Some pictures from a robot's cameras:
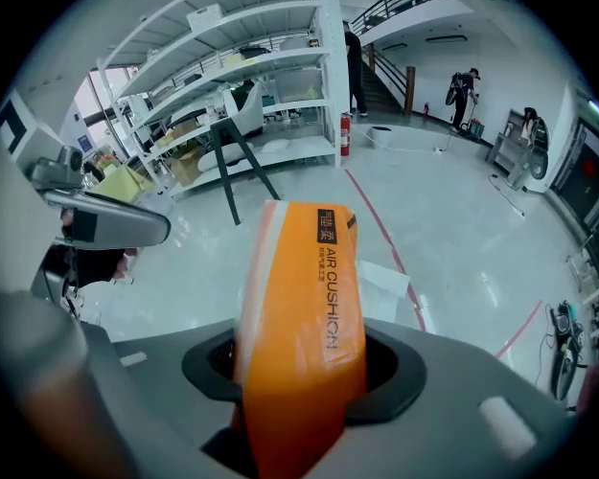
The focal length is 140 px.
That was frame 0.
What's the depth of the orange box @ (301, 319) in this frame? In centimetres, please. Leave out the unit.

6.2

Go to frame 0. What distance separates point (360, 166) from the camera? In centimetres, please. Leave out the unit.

129.1

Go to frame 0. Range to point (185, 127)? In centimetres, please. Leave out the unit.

92.8

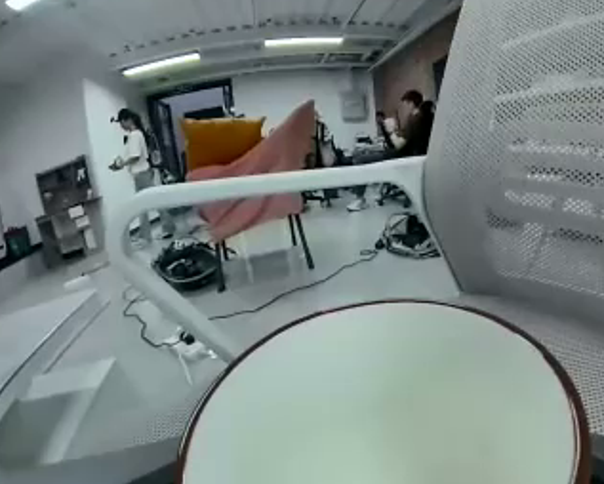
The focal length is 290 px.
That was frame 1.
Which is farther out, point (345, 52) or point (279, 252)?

point (345, 52)

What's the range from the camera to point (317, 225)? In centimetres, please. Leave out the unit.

259.3

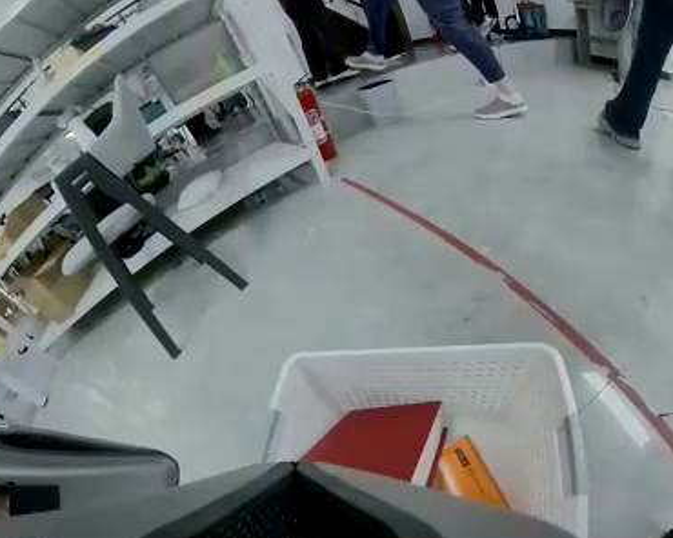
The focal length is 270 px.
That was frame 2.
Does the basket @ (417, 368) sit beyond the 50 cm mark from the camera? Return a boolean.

False

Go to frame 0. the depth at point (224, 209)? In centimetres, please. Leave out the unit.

115.8

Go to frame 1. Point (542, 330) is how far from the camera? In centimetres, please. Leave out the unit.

16.8

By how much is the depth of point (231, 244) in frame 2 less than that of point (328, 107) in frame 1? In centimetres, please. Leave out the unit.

429.6

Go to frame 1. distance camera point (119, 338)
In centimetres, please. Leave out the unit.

122.4

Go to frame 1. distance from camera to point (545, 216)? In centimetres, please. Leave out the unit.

16.9

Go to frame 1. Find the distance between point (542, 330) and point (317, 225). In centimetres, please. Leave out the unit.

243.5

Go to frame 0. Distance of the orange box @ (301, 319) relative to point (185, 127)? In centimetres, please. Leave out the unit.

170.9

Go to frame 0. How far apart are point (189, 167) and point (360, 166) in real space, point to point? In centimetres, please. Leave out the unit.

173.9

